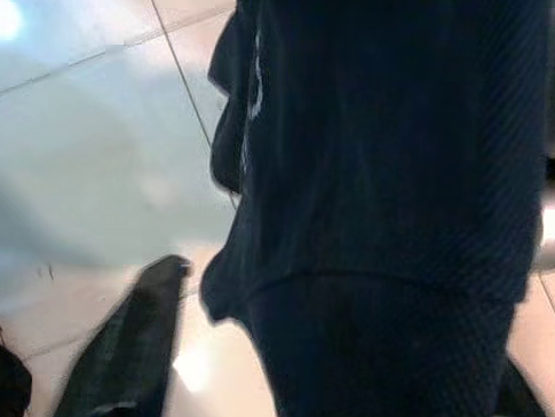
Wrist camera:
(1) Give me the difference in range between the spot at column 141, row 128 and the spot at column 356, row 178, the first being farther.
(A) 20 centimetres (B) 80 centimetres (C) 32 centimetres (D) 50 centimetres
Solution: (B) 80 centimetres
